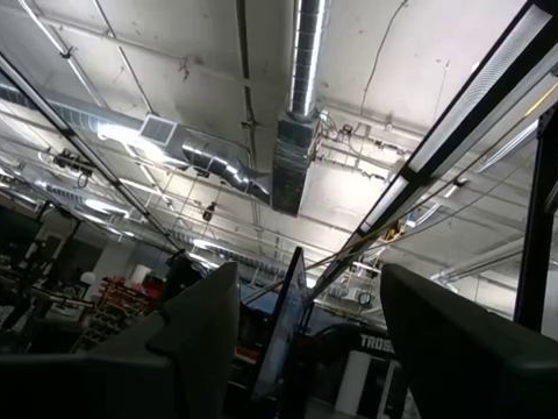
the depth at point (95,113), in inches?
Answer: 99.3 in
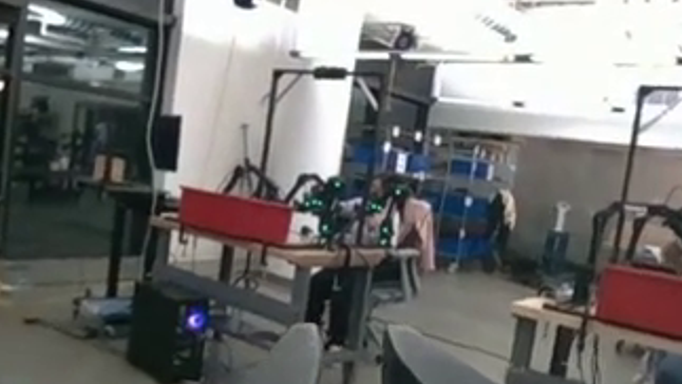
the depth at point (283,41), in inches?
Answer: 234.0 in
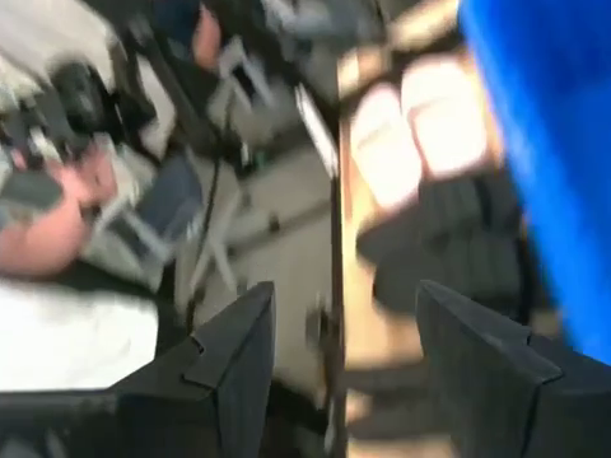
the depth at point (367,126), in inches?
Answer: 26.7 in
